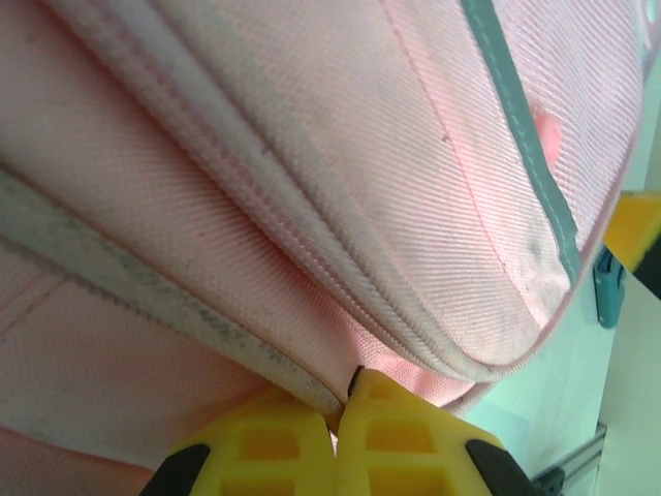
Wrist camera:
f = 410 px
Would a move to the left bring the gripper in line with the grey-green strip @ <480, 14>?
No.
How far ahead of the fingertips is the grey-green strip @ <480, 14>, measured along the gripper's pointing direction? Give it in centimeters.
Around 3.3 cm.
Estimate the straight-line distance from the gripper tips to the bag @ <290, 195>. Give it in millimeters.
Around 53 mm.
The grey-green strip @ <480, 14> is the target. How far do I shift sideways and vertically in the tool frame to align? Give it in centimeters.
3.1 cm to the right / 8.0 cm up.
